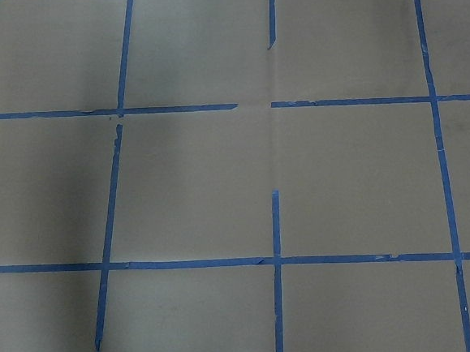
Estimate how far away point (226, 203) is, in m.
0.825
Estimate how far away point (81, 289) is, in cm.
78.4
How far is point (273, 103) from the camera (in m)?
0.886
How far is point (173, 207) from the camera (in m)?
0.827
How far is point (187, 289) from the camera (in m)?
0.776
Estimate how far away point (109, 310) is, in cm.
77.1
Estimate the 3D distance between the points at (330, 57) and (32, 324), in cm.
58.3
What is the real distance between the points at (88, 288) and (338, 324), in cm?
34.4
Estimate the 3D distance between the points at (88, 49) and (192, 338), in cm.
49.3
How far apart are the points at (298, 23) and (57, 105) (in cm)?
41.2
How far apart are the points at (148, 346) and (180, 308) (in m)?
0.062
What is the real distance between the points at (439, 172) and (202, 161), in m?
0.350
